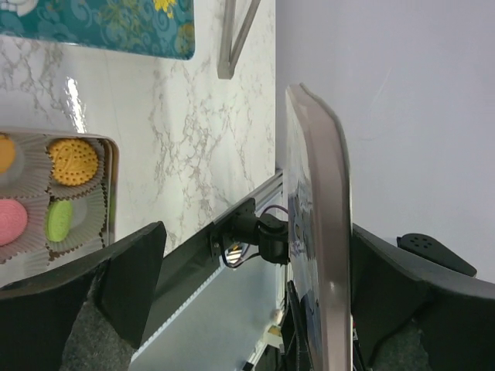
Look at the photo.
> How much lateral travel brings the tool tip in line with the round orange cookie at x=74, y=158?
The left/right displacement of the round orange cookie at x=74, y=158 relative to the tool tip is 18.0 cm to the left.
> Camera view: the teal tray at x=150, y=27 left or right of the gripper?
In this image, the teal tray at x=150, y=27 sits on the gripper's left.
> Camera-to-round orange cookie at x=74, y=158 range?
The estimated depth of the round orange cookie at x=74, y=158 from the camera is 30.8 cm.
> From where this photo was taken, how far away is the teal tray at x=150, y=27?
The range from the camera to the teal tray at x=150, y=27 is 39.7 cm.
